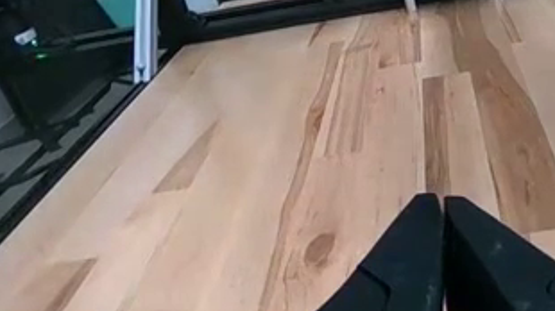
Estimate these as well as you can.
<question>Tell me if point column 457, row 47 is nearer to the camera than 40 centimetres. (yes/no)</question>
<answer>no</answer>
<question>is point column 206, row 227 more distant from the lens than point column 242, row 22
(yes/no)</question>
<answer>no</answer>
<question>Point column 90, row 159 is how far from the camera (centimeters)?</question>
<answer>58.1 centimetres</answer>
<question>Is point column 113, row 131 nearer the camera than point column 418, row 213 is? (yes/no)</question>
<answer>no</answer>
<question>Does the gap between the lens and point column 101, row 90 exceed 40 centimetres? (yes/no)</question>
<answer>yes</answer>
